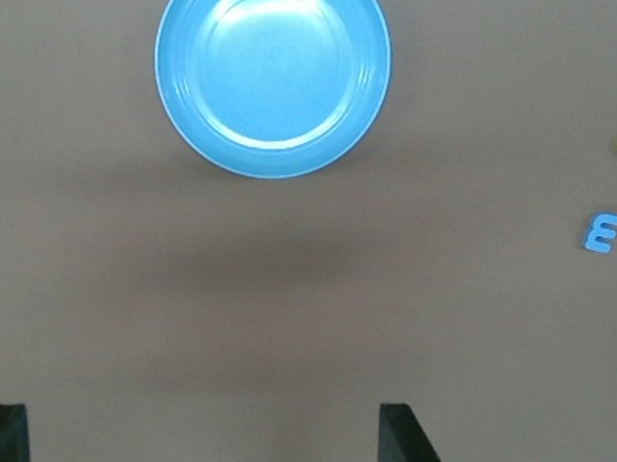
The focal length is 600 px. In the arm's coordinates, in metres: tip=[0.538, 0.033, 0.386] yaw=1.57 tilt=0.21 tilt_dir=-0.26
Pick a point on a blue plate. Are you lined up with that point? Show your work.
Blue plate: at (273, 48)
Going straight down, the gripper lands at: (253, 140)
Gap right in the image: about 0.018 m
Gap up in the image: about 0.079 m
Image right, in the arm's axes = (cos(yaw), sin(yaw)) = (cos(1.57), sin(1.57)) = (0.001, 1.000)
Image up, in the arm's axes = (-sin(yaw), cos(yaw)) = (-1.000, 0.001)
Move = gap right * image right + gap up * image up = 0.018 * (0.001, 1.000) + 0.079 * (-1.000, 0.001) = (-0.079, 0.018) m
New position = tip + move = (0.538, 0.033) + (-0.079, 0.018) = (0.459, 0.051) m
Length of the move = sqrt((-0.079)^2 + 0.018^2) = 0.081 m
Lined up (within 0.02 m)? 0.081 >= 0.02, so no
